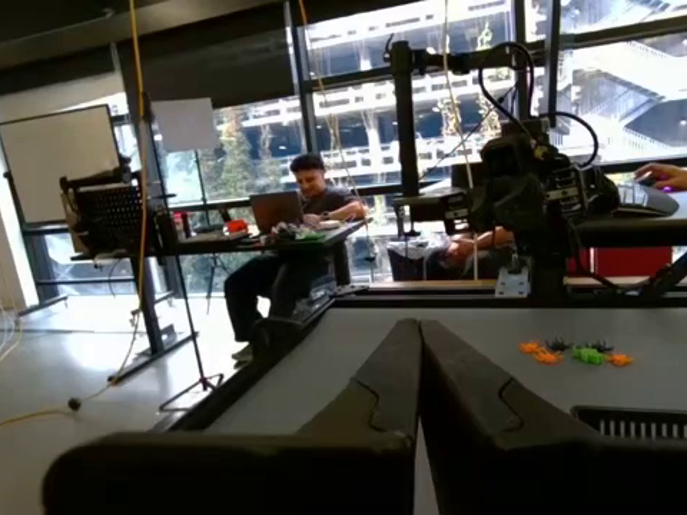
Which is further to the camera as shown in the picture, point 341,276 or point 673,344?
point 341,276

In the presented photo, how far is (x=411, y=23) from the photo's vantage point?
9.731ft

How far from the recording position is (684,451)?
0.032 meters

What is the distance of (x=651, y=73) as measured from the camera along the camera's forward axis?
2.677 meters

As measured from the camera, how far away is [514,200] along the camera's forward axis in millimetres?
546

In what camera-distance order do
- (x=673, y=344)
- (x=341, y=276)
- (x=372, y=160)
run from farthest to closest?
(x=372, y=160) → (x=341, y=276) → (x=673, y=344)

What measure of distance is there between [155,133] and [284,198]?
113.8 centimetres

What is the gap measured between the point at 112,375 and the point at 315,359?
8.793 feet

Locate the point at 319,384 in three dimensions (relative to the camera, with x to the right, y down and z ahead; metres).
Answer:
(-0.028, 0.154, 0.562)

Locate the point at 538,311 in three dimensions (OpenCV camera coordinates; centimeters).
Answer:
(30.1, 8.3, 69.9)

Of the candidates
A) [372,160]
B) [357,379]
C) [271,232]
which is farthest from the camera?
[372,160]

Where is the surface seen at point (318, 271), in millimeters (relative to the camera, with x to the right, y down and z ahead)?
(-130, 73, 2469)

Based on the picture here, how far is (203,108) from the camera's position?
3.012m

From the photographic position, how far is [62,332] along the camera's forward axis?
382.6 cm

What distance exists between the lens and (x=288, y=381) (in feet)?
1.910

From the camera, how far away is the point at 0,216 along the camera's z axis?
4191 millimetres

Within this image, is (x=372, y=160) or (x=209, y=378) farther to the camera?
(x=372, y=160)

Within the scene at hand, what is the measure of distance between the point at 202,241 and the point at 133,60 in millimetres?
1980

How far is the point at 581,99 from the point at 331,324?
276.7cm

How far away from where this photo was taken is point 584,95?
9.207ft

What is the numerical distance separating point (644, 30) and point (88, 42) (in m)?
3.801

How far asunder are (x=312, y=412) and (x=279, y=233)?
1.868 m

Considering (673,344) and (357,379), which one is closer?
(357,379)
